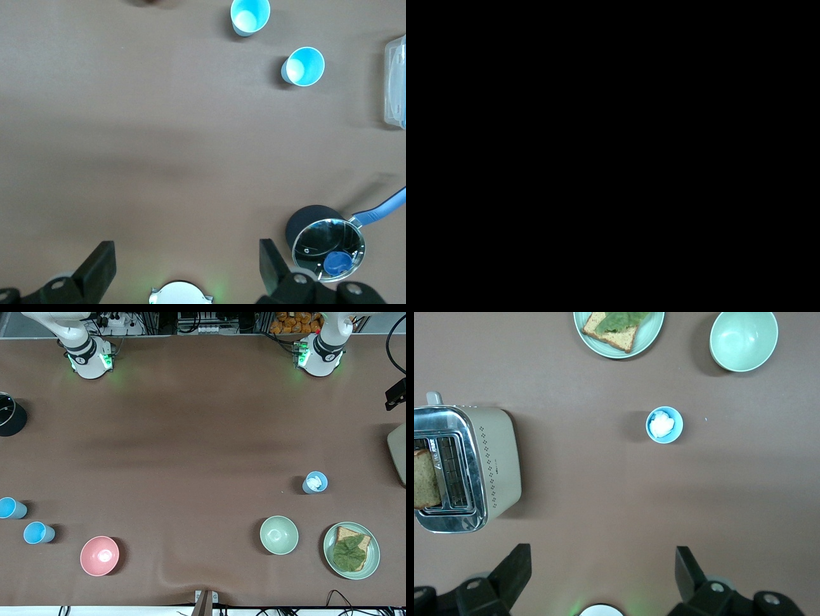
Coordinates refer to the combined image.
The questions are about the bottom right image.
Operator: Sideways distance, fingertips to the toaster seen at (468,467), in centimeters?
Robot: 27.2 centimeters left.
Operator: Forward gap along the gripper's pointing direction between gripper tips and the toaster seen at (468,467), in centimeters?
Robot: About 29.5 centimeters.
